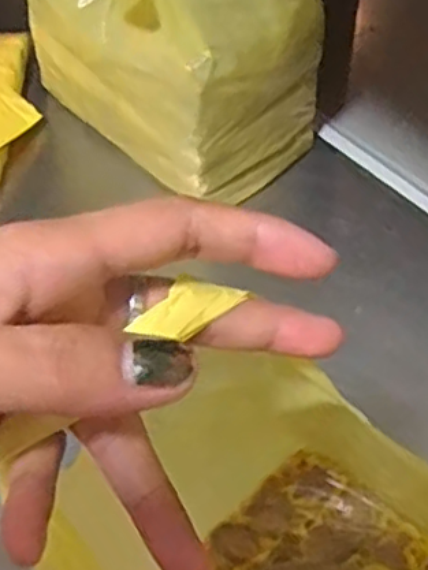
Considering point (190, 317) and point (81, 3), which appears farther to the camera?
point (81, 3)

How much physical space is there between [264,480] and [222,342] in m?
0.224

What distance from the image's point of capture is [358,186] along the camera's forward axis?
71.4cm

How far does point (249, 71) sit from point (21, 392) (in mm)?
456

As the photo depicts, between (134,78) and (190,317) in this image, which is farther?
(134,78)

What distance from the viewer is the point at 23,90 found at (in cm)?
76.6

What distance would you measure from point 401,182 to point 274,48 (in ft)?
0.707

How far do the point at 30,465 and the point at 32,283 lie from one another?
0.051 meters

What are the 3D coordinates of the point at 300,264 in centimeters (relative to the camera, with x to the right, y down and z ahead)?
(2.3, -0.6, 21.0)

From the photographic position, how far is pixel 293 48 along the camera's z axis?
1.952 feet

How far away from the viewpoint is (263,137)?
2.139ft

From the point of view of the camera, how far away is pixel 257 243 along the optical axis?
20.4 cm

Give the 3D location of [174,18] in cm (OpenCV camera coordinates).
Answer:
(-2.9, -19.3, 56.3)

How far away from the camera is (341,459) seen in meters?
0.438

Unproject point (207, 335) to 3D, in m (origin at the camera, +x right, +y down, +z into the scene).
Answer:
(-0.002, 0.014, 0.222)

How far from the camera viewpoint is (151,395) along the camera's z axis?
0.171 metres

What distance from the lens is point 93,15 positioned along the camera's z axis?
58.6 centimetres

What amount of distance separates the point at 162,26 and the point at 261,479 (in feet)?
1.076

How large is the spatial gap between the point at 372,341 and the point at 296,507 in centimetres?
22.4

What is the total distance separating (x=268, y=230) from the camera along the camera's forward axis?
20.5 cm
